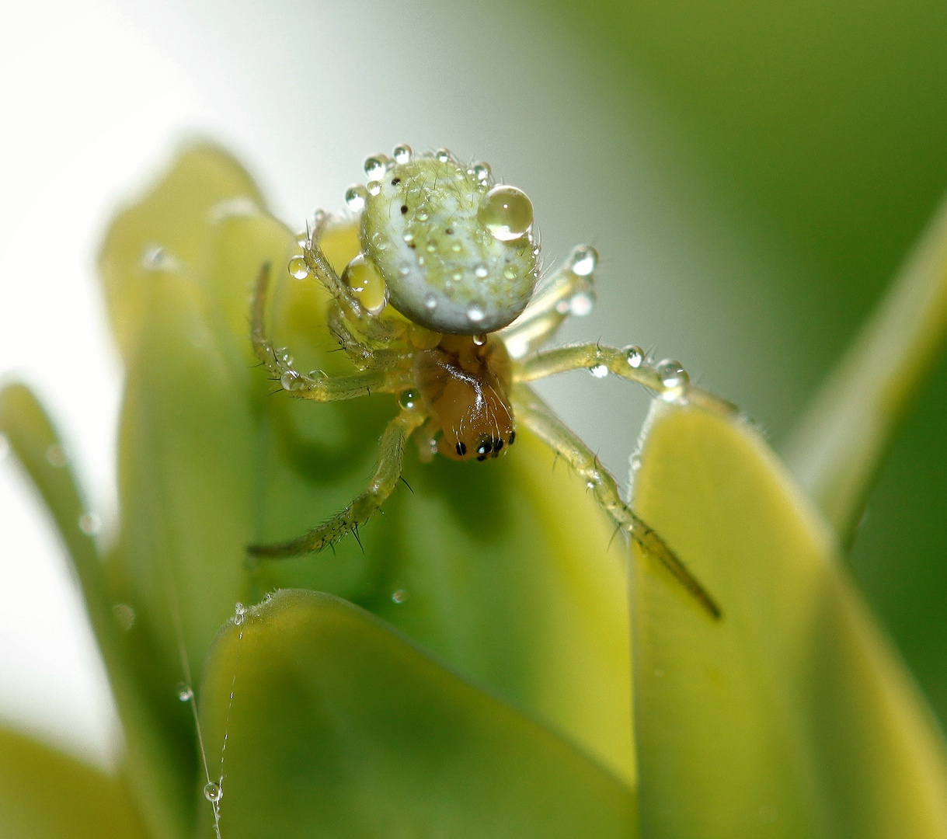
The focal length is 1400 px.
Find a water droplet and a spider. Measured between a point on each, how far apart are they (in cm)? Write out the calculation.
Water droplet: at (506, 213), depth ≈ 2.5 cm
Spider: at (457, 334), depth ≈ 2.6 cm
Difference across the image ≈ 0.2 cm
Depth difference = 2.6 - 2.5 = 0.1 cm
Distance = √(difference across the image² + depth difference²) = √(0.2² + 0.1²) = 0.2 cm
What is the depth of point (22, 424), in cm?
2.3
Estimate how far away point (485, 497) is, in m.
0.022
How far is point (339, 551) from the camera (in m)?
0.022
